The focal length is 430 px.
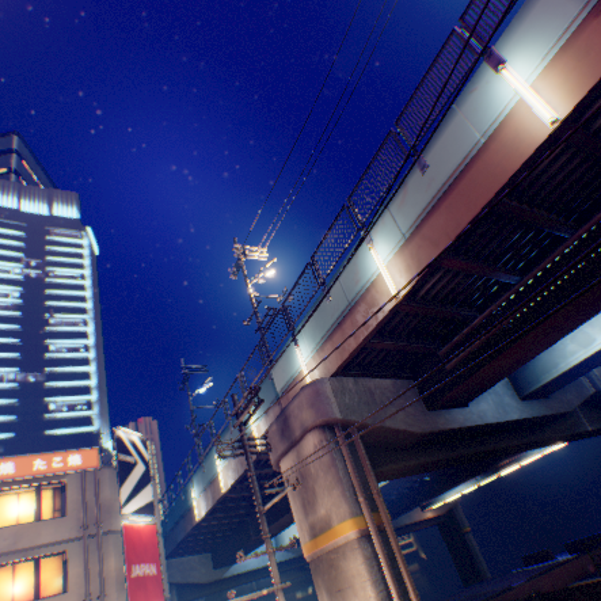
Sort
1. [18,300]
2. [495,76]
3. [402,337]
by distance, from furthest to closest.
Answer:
[18,300] > [402,337] > [495,76]

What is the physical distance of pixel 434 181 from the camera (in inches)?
414

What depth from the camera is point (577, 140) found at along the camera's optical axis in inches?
334

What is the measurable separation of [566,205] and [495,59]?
375 cm

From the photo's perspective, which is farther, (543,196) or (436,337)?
(436,337)

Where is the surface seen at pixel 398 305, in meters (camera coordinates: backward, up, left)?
(-11.56, -0.19, -2.65)

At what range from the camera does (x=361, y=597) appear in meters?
10.7

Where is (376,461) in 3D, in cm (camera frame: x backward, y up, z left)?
(-1406, -546, -259)

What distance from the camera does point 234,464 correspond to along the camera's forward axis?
800 inches

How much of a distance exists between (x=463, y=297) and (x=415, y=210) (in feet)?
10.4

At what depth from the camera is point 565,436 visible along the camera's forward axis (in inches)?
775

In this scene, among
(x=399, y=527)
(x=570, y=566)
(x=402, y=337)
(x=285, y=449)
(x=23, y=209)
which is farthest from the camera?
(x=23, y=209)

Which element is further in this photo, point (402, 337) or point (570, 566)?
point (570, 566)

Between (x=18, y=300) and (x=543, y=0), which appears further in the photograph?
(x=18, y=300)

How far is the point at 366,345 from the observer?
12.9m

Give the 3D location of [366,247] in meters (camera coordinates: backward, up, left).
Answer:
(-12.58, 1.46, -1.95)

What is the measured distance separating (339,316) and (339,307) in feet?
0.97

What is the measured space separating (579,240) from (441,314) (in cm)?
383

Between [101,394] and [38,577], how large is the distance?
36.8 meters

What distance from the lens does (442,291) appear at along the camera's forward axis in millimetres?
12121

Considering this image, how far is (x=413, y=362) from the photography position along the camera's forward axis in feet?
50.2

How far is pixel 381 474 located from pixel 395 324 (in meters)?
5.30

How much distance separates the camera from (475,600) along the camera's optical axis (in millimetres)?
27889
